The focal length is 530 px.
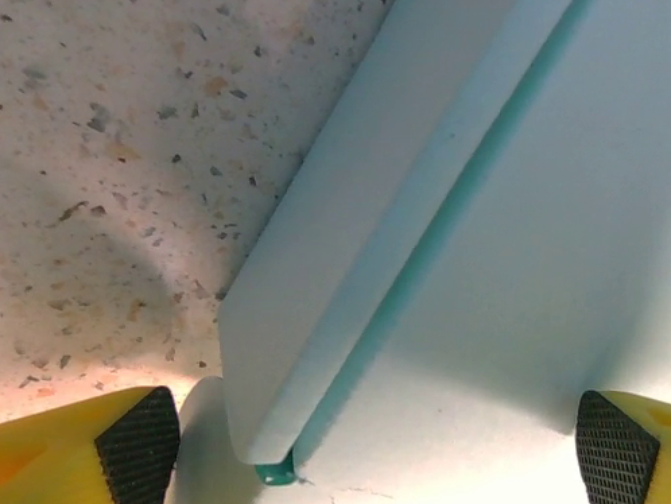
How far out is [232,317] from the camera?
0.10 meters

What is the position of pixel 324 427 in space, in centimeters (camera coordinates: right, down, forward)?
(-0.2, 2.5, 7.7)

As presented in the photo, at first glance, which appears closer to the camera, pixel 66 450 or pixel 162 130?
pixel 66 450

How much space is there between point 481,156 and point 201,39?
0.166 feet

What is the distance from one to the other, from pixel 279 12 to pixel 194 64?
0.02 m

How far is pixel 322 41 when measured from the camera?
0.302 feet

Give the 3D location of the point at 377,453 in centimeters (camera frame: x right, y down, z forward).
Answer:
(0.7, 3.1, 8.3)

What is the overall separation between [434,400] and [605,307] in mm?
34

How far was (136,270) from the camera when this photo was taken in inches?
3.96

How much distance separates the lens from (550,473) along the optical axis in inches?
4.00

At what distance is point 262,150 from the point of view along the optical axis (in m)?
0.10

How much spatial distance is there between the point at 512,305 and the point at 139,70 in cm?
7.0

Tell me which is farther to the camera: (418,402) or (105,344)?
(105,344)

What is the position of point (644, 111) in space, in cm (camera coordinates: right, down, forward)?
(4.6, -2.1, 7.4)

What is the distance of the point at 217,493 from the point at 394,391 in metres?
0.03

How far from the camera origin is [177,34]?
85 millimetres

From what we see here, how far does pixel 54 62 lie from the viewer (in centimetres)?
8.2

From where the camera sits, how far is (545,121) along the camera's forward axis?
2.70 inches

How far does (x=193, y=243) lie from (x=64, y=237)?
22 millimetres

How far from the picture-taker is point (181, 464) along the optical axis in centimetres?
9.7

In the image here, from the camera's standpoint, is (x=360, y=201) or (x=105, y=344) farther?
(x=105, y=344)
